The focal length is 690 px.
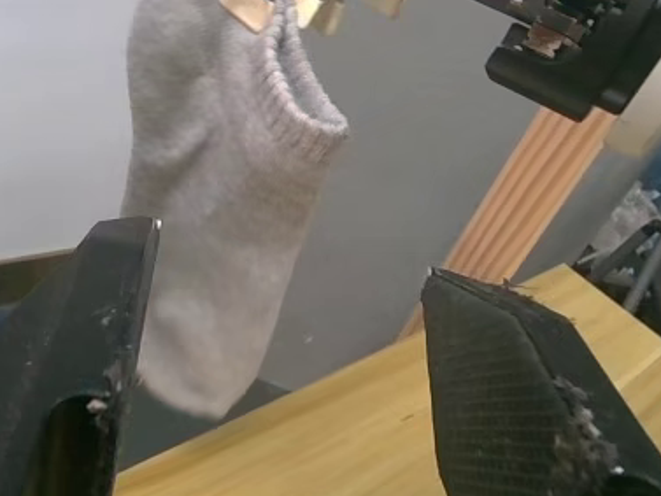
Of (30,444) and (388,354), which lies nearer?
(30,444)

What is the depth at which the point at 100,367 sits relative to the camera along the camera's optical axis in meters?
0.06

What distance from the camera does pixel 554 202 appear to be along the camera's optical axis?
48.2cm

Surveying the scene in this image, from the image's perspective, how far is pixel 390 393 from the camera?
0.41m

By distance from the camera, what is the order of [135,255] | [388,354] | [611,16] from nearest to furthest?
[135,255] → [611,16] → [388,354]

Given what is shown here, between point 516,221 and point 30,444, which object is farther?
point 516,221

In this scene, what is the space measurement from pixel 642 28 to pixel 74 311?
0.13 metres

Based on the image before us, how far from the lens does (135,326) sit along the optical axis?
74mm

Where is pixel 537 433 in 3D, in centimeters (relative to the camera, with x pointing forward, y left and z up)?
(7.2, -2.1, -1.9)

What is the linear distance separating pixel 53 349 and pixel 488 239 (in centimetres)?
47.7

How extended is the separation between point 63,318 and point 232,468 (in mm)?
301

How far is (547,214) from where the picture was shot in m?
0.49

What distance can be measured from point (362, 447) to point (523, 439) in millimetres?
316

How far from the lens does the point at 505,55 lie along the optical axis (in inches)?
6.53

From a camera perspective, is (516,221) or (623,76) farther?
(516,221)

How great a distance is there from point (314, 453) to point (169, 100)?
0.21 m

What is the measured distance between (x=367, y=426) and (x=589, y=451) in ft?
1.09

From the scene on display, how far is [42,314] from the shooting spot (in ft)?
0.22

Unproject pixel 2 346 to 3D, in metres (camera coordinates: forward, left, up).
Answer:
(0.065, 0.032, -0.010)

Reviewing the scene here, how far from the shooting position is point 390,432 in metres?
0.39

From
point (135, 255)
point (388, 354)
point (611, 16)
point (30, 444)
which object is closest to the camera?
point (30, 444)

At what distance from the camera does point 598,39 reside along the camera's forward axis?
0.15 m

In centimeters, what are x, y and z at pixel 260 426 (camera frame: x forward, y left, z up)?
(37.4, 3.8, -9.6)
